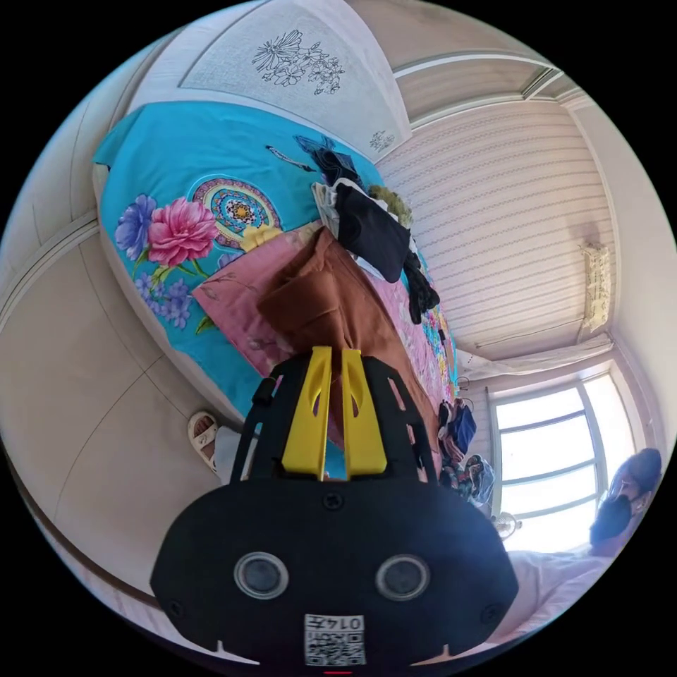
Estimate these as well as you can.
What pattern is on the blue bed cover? Colorful flowers and a round ornate design
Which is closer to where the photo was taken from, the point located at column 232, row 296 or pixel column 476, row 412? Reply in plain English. Comparing the point located at column 232, row 296 and pixel column 476, row 412, the smaller distance from the camera belongs to the point located at column 232, row 296.
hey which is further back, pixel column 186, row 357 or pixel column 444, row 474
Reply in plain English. Of the pair pixel column 186, row 357 and pixel column 444, row 474, the one farther out is pixel column 444, row 474.
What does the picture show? A black and yellow gripper is held over brown fabric on a bed with a bright floral cover and a pile of clothes, in a room with a window.
